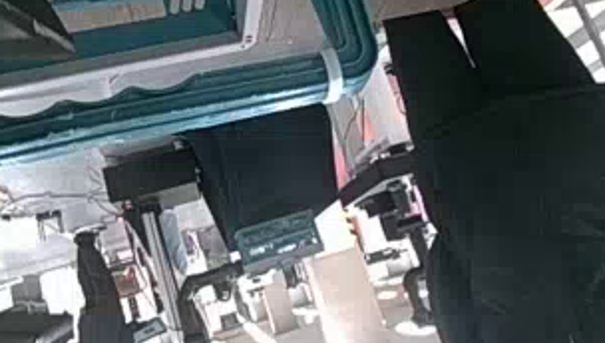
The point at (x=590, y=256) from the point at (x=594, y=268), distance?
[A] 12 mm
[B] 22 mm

B

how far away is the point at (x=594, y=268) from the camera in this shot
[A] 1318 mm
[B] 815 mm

B

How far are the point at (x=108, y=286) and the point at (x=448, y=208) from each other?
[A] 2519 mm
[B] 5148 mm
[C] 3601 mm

C

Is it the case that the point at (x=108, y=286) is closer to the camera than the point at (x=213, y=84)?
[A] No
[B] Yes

A

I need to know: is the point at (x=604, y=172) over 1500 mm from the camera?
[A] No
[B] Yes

A

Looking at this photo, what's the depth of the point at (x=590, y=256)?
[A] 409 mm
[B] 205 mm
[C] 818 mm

C

